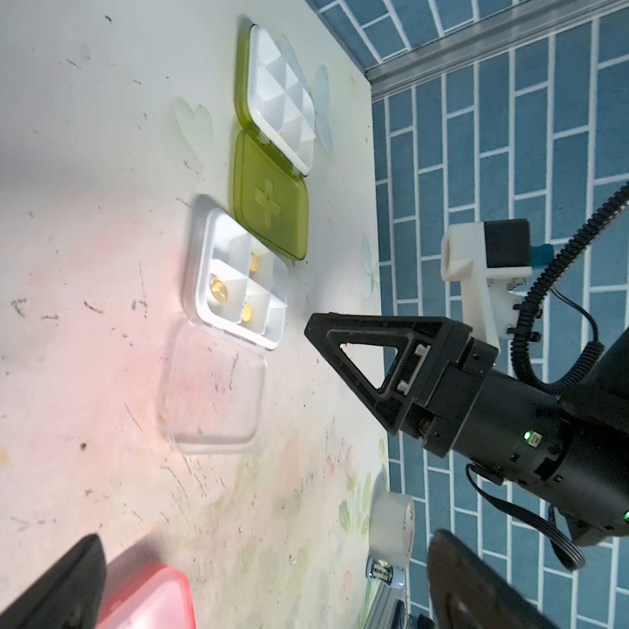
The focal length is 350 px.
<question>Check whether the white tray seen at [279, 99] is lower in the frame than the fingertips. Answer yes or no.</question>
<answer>no</answer>
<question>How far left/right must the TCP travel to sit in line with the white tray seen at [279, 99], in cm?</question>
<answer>1.0 cm right</answer>
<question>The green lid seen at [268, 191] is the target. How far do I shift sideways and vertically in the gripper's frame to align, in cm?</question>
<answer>0.2 cm right, 5.9 cm up</answer>
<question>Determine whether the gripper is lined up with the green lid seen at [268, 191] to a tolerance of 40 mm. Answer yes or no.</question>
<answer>no</answer>
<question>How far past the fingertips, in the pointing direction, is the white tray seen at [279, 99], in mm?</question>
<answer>246 mm</answer>
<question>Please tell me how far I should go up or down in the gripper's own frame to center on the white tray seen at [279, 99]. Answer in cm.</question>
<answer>11.8 cm up</answer>
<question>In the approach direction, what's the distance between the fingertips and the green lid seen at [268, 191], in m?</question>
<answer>0.227 m</answer>
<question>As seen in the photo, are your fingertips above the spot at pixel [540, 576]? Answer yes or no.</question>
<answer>yes</answer>
